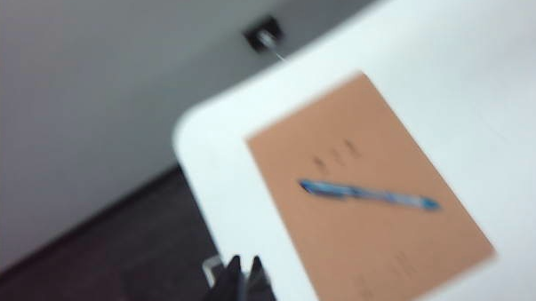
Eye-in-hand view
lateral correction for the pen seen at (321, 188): right
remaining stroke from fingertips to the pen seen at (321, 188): 12 inches
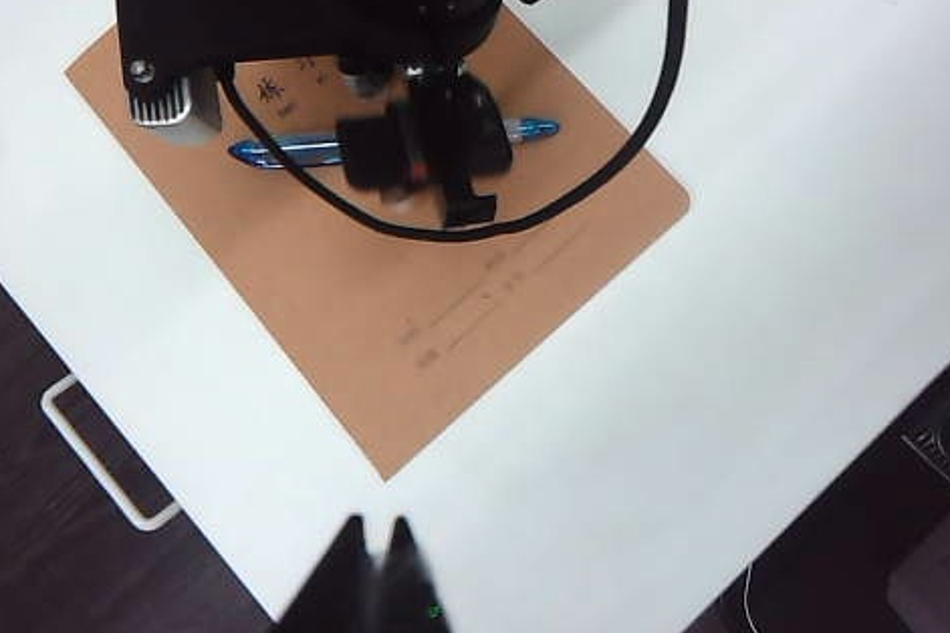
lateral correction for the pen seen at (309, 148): left
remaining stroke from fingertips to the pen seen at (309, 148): 12 inches
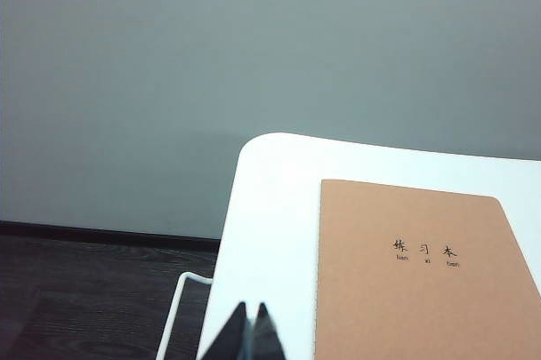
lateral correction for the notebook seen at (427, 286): right
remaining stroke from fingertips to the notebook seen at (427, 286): 7 inches
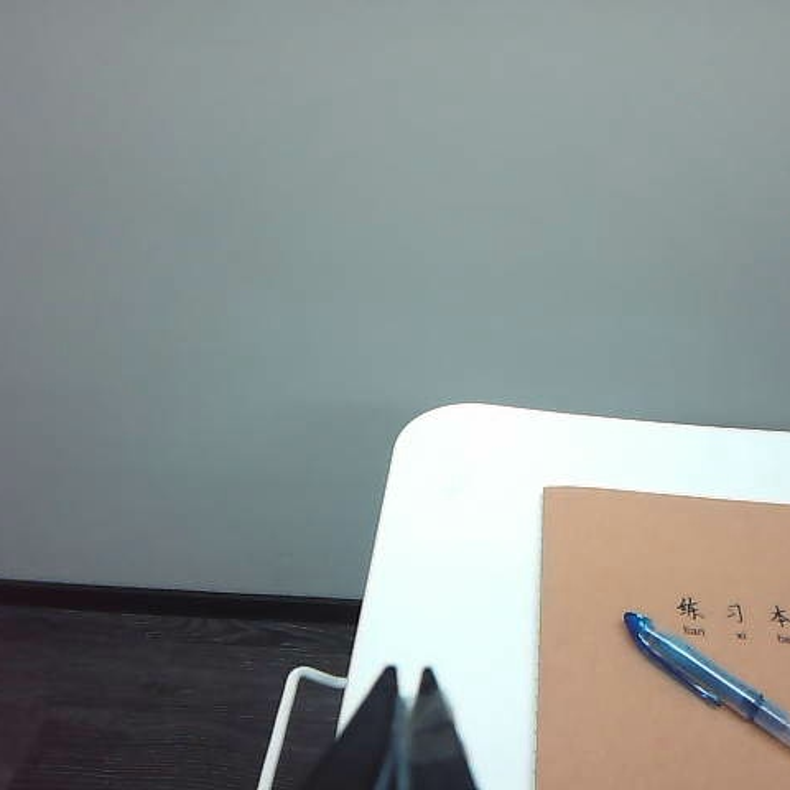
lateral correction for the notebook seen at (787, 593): right
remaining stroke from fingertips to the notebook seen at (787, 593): 8 inches
